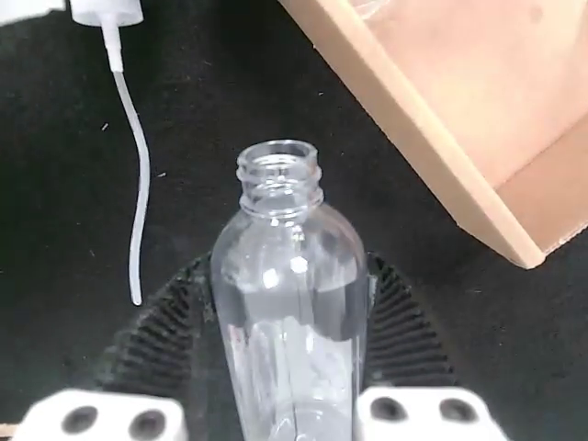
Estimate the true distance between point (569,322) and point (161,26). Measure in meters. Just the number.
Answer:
0.231
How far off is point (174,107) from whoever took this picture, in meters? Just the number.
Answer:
0.166
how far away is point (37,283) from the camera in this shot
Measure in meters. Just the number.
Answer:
0.181
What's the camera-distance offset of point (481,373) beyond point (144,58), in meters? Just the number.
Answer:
0.051
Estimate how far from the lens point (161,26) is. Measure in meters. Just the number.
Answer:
0.158
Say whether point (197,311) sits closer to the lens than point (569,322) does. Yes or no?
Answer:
yes
